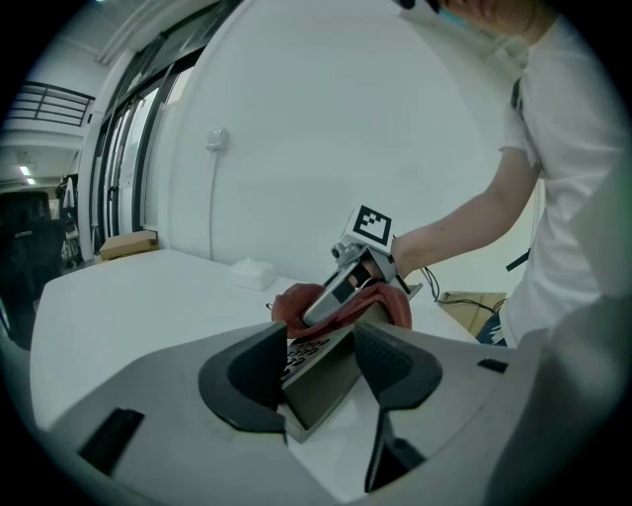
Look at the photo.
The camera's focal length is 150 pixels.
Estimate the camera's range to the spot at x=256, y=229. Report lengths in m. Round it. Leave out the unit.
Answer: 0.54
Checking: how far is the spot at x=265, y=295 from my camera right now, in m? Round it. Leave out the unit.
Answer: 0.35
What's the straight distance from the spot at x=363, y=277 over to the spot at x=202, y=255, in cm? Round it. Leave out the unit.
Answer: 70
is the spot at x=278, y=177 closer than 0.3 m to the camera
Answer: no
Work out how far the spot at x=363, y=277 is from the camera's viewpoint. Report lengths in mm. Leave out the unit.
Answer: 197
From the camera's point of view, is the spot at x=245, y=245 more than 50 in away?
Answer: no
